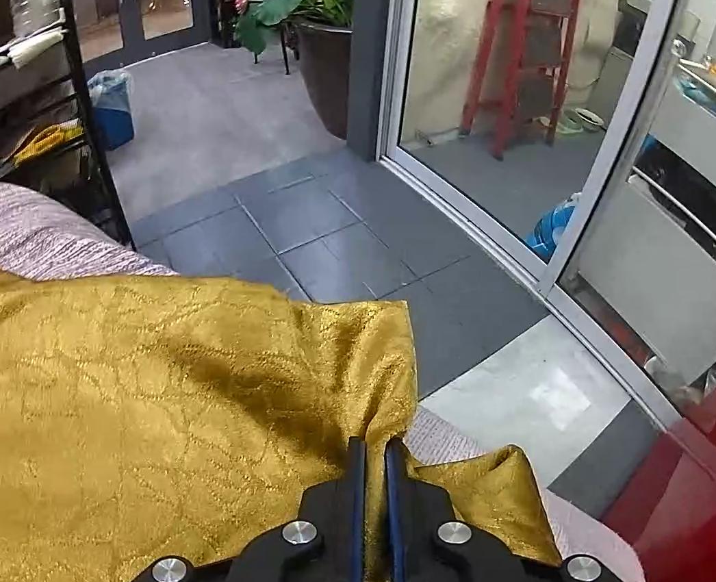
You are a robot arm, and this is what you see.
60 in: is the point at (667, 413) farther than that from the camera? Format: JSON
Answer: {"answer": false}
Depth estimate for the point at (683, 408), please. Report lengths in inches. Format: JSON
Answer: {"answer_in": 32.9}
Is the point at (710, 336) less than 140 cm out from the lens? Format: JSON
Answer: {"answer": true}
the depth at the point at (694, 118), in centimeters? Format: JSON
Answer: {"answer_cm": 63.8}
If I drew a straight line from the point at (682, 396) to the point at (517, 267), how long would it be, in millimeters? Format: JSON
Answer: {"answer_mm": 672}
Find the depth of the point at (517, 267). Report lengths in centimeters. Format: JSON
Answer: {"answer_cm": 132.2}
